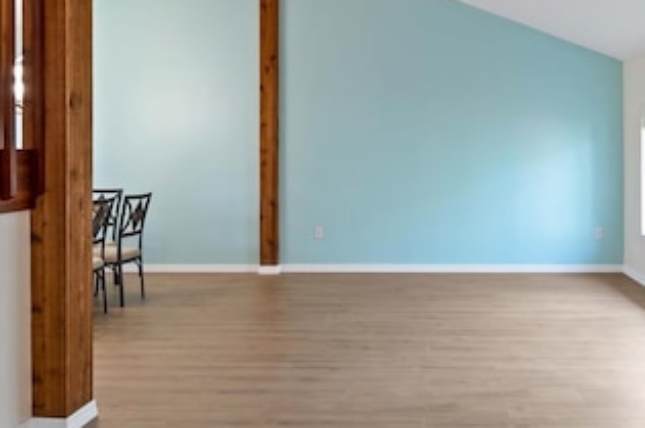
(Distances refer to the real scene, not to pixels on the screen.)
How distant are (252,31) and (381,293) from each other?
317cm

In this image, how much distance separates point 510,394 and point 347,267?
371cm

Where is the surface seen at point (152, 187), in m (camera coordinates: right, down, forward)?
(-1.75, -0.30, 7.12)

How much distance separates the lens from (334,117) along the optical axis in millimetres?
6774

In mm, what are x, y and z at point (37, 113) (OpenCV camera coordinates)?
(-1204, -444, 2968)

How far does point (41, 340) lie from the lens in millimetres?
3004

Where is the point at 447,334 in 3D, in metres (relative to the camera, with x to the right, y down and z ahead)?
(0.87, 0.82, 4.35)

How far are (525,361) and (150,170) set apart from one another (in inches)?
186

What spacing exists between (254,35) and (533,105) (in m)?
3.06

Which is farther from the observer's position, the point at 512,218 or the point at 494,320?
the point at 512,218

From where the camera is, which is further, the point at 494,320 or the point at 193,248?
the point at 193,248

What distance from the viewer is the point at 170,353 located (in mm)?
4179

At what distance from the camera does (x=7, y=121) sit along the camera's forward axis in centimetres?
277

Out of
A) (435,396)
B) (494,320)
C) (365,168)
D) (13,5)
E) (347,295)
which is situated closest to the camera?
(13,5)

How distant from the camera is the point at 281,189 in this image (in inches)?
272

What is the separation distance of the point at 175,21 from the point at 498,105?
11.7 ft

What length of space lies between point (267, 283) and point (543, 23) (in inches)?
147

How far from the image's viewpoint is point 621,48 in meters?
5.73

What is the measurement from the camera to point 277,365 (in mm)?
3861

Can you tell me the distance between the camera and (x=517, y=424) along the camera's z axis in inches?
112

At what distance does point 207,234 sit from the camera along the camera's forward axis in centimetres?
708

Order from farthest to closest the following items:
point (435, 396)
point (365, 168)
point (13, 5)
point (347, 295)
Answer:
point (365, 168)
point (347, 295)
point (435, 396)
point (13, 5)

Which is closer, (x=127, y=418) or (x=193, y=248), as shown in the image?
(x=127, y=418)
